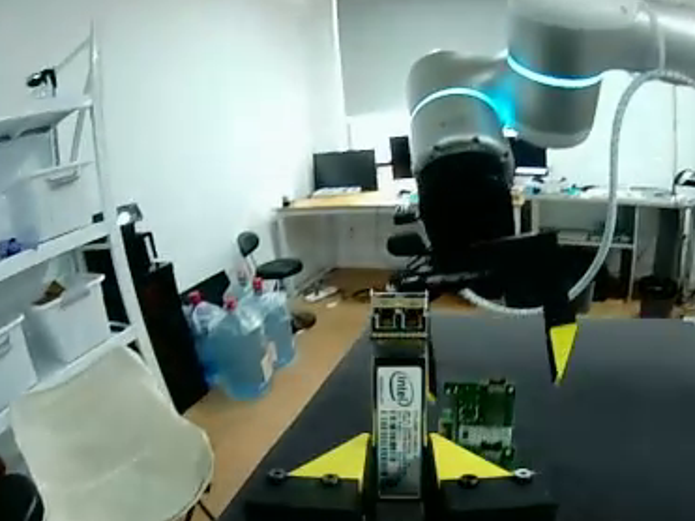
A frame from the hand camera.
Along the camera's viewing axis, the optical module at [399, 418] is 0.1 m out.
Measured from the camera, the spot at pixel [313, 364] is 2.2 m away.
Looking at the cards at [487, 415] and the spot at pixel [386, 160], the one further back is the spot at pixel [386, 160].
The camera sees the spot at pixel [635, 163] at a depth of 2.3 m.
